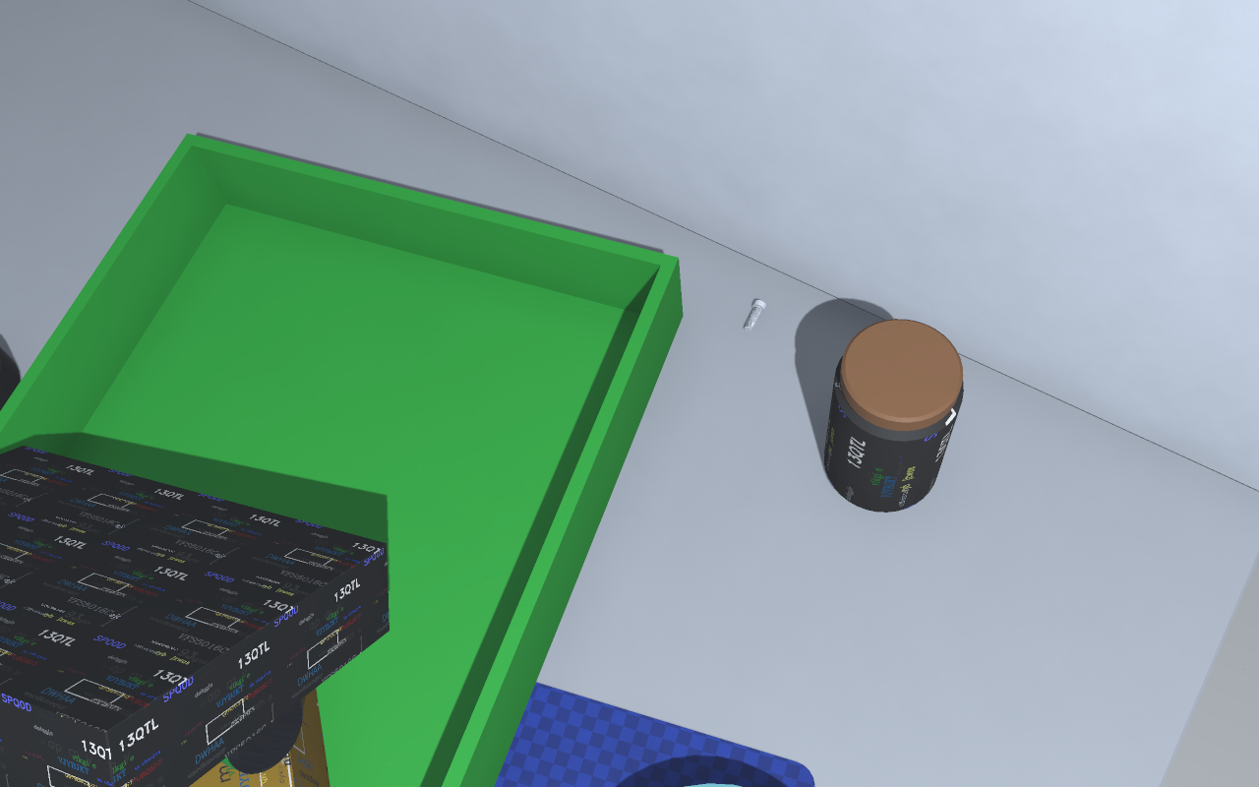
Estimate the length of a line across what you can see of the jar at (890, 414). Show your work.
Actual size ≈ 7.4 cm
Edges: (832, 396), (950, 434)
Size in the image = √((950 - 832)² + (434 - 396)²) = 124 px
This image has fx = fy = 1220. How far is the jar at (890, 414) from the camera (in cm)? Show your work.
Depth = focal length × actual size / size in the image = 1220 × 7.4 / 124 = 72.8 cm
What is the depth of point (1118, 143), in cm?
64.5
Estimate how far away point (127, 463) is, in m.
0.886
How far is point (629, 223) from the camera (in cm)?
96.0
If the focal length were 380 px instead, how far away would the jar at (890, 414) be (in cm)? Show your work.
Depth = focal length × actual size / size in the image = 380 × 7.4 / 124 = 22.7 cm
